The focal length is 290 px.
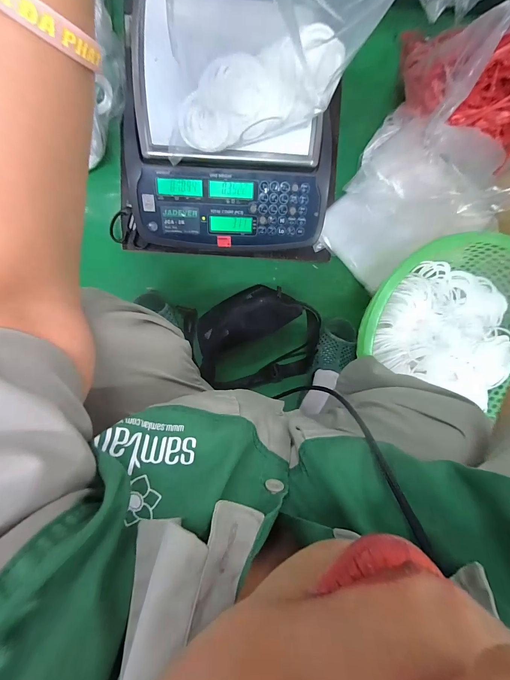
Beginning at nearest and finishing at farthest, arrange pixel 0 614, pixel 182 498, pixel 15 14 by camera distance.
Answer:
pixel 0 614
pixel 15 14
pixel 182 498

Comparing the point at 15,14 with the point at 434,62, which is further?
the point at 434,62

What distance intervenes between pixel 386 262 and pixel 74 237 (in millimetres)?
605

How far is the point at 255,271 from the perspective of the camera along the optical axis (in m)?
0.631

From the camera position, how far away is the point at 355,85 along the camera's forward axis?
68.1cm

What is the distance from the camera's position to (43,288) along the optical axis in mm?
188

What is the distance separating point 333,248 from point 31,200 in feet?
1.847

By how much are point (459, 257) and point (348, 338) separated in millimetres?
281

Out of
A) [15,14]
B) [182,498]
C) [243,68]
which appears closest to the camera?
[15,14]

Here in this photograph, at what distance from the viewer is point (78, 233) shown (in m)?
0.207

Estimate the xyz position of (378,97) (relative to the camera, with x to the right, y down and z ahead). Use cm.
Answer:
(28.6, -56.2, 67.5)

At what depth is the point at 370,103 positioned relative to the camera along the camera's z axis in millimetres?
690

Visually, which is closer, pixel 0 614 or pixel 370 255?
pixel 0 614

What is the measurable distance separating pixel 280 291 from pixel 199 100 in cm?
31.5

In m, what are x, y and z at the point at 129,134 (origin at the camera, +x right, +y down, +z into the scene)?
(-0.198, -0.325, 0.464)

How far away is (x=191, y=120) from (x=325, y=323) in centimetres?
43.1

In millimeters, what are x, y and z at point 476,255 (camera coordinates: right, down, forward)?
(453, -172, 593)

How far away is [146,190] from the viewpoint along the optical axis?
1.616ft

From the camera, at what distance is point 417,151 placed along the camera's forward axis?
536mm

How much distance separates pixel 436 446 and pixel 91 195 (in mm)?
693

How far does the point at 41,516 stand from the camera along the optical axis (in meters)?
0.125

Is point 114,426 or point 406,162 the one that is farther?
point 406,162

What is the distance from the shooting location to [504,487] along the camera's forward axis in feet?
0.525
